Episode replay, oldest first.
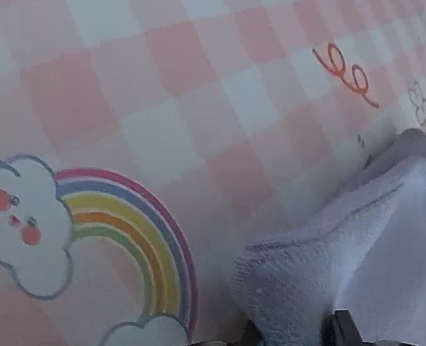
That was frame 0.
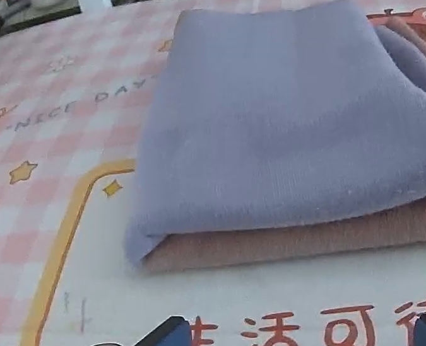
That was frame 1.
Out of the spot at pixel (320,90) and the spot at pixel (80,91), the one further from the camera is the spot at pixel (80,91).
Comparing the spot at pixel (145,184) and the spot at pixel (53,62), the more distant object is the spot at pixel (53,62).
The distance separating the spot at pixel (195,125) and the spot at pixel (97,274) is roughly 10.0 cm.
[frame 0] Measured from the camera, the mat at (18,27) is 13.1 cm away.
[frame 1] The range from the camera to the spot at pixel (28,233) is 30.2 cm.
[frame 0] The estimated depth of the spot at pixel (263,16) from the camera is 21.6 cm.
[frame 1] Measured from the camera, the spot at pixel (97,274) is 26.0 cm away.
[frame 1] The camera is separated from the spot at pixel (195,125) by 26.5 cm.
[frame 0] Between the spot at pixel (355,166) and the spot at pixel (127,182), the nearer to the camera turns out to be the spot at pixel (127,182).
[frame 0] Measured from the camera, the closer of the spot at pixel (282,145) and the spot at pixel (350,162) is the spot at pixel (282,145).
